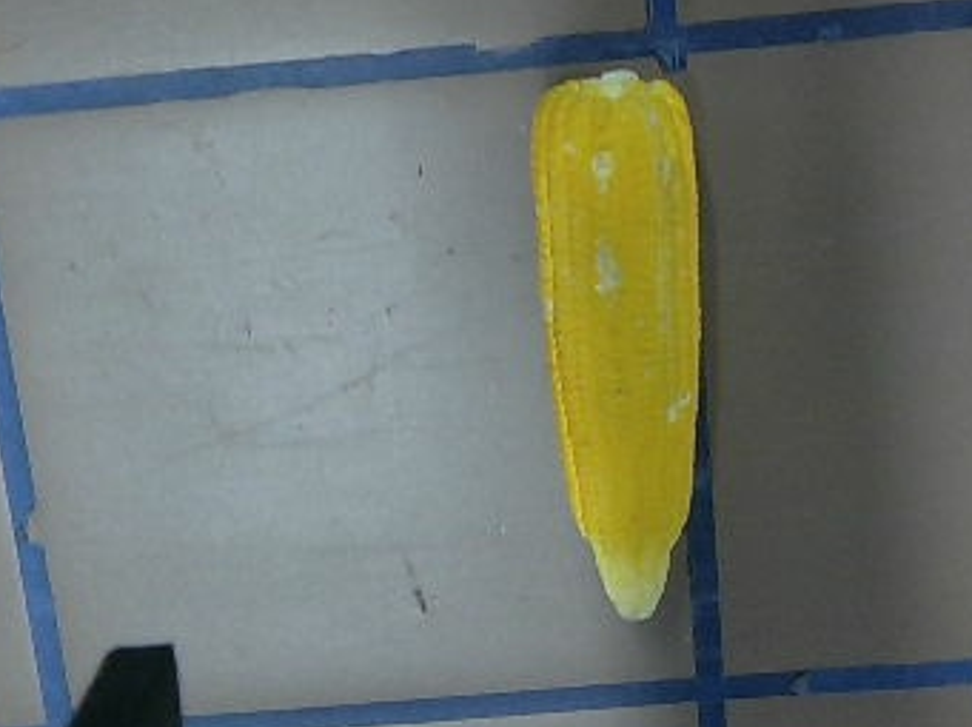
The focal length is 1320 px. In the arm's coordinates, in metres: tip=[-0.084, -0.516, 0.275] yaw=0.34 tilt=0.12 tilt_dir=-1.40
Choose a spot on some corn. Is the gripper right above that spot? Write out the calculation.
Corn: at (611, 138)
Spot straight below the gripper: (523, 178)
Gap right in the picture ≈ 0.025 m
Gap up in the picture ≈ 0.022 m
Picture right, in the arm's axes = (cos(yaw), sin(yaw)) = (cos(0.34), sin(0.34)) = (0.943, 0.333)
Picture up, in the arm's axes = (-sin(yaw), cos(yaw)) = (-0.333, 0.943)
Move = gap right × picture right + gap up × picture up = 0.025 × (0.943, 0.333) + 0.022 × (-0.333, 0.943) = (0.016, 0.029) m
Goal = tip + move = (-0.084, -0.516) + (0.016, 0.029) = (-0.068, -0.487) m
Length of the move = √(0.016² + 0.029²) = 0.033 m
Lined up (within 0.02 m)? 0.033 ≥ 0.02, so no
